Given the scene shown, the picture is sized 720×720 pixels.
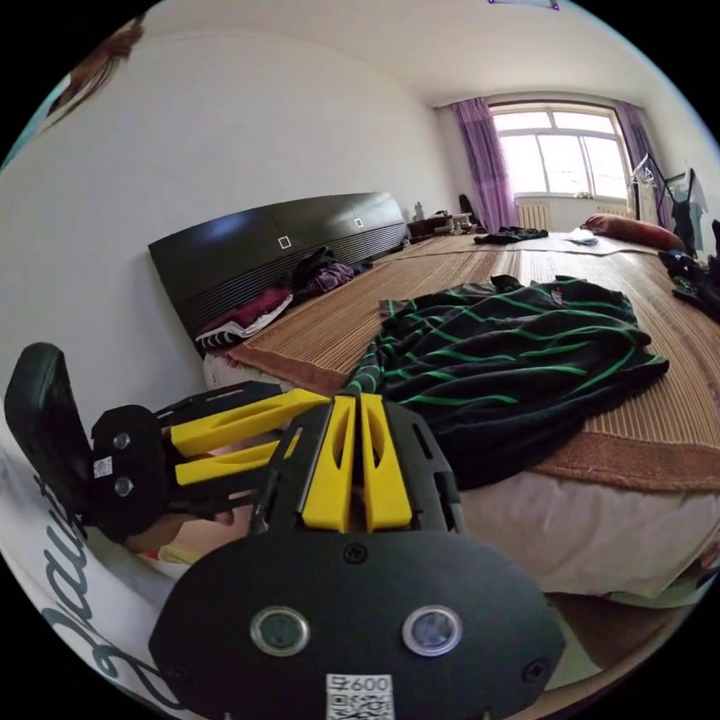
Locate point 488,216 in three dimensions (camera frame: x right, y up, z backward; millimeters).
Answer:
(2411, 2674, -3496)

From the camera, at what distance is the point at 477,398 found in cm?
26.3

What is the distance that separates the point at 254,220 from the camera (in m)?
1.206

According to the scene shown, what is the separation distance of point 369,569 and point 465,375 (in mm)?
302

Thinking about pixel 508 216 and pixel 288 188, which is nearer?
pixel 288 188

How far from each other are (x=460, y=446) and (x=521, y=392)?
0.109 metres

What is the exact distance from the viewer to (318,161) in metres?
1.522

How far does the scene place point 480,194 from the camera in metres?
3.344

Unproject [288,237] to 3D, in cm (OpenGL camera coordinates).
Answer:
(-46.3, 80.7, -137.4)

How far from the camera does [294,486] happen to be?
0.064 meters

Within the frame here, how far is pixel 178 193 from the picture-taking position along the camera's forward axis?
879mm

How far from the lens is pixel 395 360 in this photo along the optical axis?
381mm

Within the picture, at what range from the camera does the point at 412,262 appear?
3.829ft

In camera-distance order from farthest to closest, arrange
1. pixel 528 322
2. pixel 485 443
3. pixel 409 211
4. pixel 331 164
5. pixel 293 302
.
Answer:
pixel 409 211
pixel 331 164
pixel 293 302
pixel 528 322
pixel 485 443

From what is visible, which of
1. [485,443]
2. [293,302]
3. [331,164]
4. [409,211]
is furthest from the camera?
[409,211]

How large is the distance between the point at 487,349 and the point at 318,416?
0.322 meters

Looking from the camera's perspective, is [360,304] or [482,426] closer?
[482,426]

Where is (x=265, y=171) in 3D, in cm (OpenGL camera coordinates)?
(-65.0, 132.6, -124.0)

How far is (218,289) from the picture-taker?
3.596 ft

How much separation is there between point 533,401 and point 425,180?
145.27 inches

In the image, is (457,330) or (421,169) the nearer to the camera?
(457,330)

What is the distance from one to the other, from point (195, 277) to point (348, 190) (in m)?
1.545

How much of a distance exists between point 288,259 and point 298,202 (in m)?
0.484
